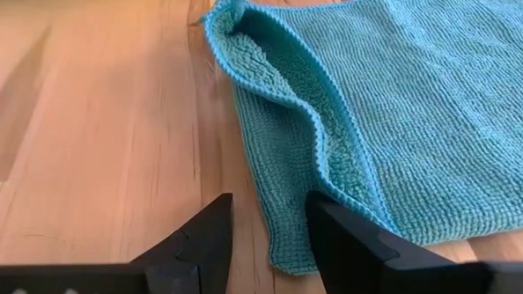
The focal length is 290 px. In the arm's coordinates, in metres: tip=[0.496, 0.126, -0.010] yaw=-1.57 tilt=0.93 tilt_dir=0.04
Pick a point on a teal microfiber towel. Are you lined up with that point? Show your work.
Teal microfiber towel: pixel (377, 78)
Where the gripper would land if lowered vertically: (271, 204)
Offset right in the image ≈ 0.055 m
Offset up in the image ≈ 0.063 m
Image right, in the arm's axes = (cos(yaw), sin(yaw)) = (cos(-1.57), sin(-1.57)) = (0.001, -1.000)
Image up, in the arm's axes = (-sin(yaw), cos(yaw)) = (1.000, 0.001)
Move = offset right · image right + offset up · image up = 0.055 · (0.001, -1.000) + 0.063 · (1.000, 0.001) = (0.063, -0.055) m
Goal = tip + move = (0.496, 0.126) + (0.063, -0.055) = (0.559, 0.071) m
Distance to move = √(0.063² + (-0.055)²) = 0.084 m
Lined up (within 0.02 m)? 0.084 ≥ 0.02, so no
